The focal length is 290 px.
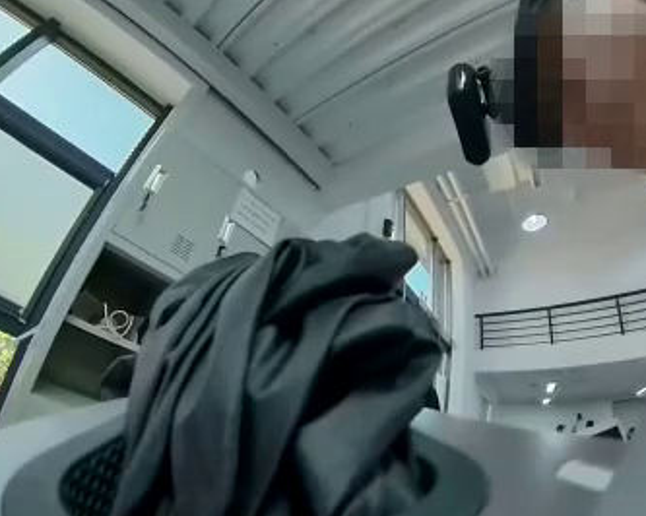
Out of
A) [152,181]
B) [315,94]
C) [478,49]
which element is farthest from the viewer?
[315,94]

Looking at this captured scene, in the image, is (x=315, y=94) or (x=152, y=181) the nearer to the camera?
(x=152, y=181)

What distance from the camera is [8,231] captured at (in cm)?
85.3

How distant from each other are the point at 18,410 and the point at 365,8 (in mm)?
2147

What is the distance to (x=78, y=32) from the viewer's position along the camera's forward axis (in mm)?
1062

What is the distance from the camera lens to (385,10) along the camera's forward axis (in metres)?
1.32

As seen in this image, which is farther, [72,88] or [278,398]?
[72,88]

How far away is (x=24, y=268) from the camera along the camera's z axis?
0.90 metres

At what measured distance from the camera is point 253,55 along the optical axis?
159.2 cm

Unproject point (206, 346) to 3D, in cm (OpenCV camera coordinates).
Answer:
(-3.3, 2.6, 7.9)

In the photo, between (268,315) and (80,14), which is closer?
(268,315)

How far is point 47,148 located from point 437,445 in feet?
5.58

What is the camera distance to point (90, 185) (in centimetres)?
116.8

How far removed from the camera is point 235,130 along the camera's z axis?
1.69 meters

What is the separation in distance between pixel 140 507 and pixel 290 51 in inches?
79.44

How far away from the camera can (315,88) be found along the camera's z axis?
70.32 inches

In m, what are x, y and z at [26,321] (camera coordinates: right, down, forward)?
(-1.266, 0.291, 0.853)

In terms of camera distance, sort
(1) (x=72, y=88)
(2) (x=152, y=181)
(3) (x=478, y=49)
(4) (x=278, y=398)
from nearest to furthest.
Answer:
(4) (x=278, y=398), (2) (x=152, y=181), (1) (x=72, y=88), (3) (x=478, y=49)

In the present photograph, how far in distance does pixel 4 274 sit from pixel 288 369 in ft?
5.15

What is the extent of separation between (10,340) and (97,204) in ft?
2.56

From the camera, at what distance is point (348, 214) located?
8.662 feet

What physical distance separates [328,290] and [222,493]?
2.51 inches

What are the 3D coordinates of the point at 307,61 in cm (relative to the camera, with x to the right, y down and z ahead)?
(-4.9, -121.5, 162.1)
